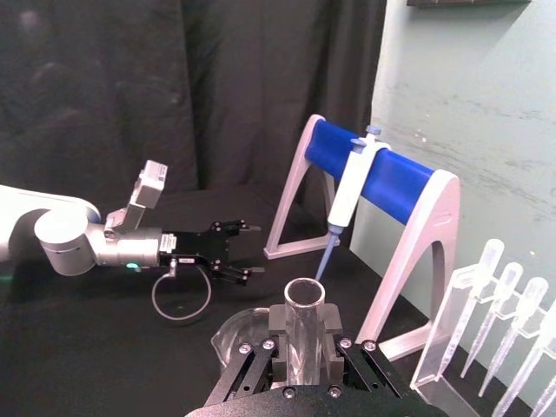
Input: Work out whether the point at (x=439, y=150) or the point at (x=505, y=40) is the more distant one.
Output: point at (x=439, y=150)
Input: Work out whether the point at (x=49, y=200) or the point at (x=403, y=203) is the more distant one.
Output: point at (x=49, y=200)
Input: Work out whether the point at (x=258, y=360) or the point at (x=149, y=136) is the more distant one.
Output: point at (x=149, y=136)
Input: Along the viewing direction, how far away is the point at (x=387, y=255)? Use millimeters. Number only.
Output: 1051
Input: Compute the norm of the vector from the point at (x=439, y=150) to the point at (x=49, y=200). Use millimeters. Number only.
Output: 794
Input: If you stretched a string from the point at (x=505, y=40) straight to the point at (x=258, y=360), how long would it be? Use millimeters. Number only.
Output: 770
